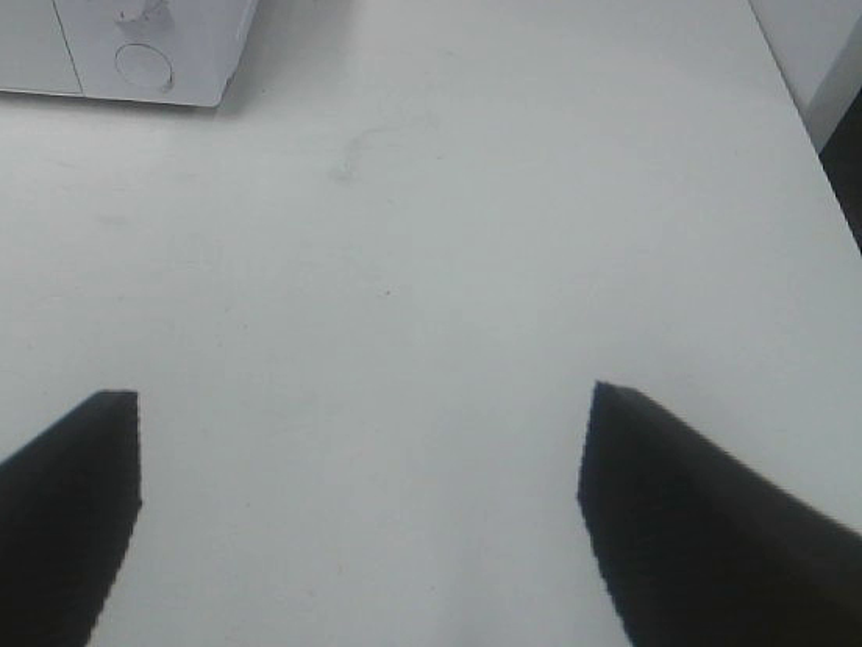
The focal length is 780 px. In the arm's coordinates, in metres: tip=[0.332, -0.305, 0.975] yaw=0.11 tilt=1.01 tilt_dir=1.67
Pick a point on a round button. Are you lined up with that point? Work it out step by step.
Round button: at (144, 66)
Spot straight below the gripper: below the image
Offset right in the image ≈ -0.127 m
Offset up in the image ≈ 0.345 m
Image right, in the arm's axes = (cos(yaw), sin(yaw)) = (cos(0.11), sin(0.11)) = (0.994, 0.110)
Image up, in the arm's axes = (-sin(yaw), cos(yaw)) = (-0.110, 0.994)
Move = offset right × image right + offset up × image up = -0.127 × (0.994, 0.110) + 0.345 × (-0.110, 0.994) = (-0.164, 0.329) m
New position = tip + move = (0.332, -0.305) + (-0.164, 0.329) = (0.168, 0.024) m
Length of the move = √((-0.164)² + 0.329²) = 0.368 m
Lined up (within 0.02 m)? 0.368 ≥ 0.02, so no
